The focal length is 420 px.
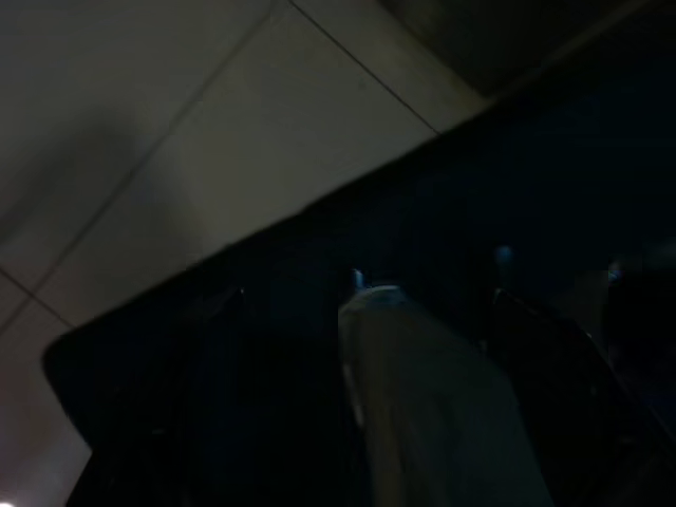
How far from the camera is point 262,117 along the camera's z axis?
652 mm

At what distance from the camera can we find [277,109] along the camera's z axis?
65.2cm

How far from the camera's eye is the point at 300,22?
2.134 ft

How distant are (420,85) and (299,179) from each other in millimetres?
241

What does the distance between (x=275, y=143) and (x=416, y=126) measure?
0.732ft

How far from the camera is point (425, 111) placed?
0.662 meters

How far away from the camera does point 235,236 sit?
664mm

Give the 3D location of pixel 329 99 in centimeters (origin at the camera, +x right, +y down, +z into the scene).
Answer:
(-1.7, -24.0, 65.6)

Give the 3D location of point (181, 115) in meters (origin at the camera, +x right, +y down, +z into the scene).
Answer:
(-0.247, -0.215, 0.652)

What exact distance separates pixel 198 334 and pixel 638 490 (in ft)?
0.261

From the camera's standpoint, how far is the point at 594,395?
0.072 m

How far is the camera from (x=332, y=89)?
2.152ft

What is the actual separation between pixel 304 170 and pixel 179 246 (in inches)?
9.19

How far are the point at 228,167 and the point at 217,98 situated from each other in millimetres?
107

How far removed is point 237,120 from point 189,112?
7.5 centimetres

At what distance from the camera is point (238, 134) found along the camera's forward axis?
655 mm

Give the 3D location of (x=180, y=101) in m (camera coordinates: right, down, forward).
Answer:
(-0.248, -0.236, 0.650)

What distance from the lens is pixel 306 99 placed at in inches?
25.79
